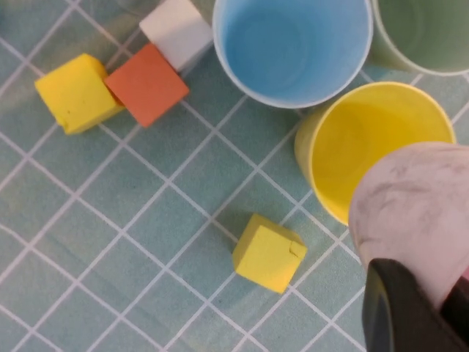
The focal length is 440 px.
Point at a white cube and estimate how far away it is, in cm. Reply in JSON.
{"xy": [178, 31], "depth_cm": 26.8}
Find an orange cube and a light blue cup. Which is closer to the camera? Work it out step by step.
Orange cube: pixel (146, 84), depth ≈ 26.3 cm
Light blue cup: pixel (293, 45), depth ≈ 30.1 cm
Depths: 26.3 < 30.1
Answer: orange cube
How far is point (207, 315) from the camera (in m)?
0.325
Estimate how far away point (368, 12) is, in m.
0.215
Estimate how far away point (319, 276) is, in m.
0.327
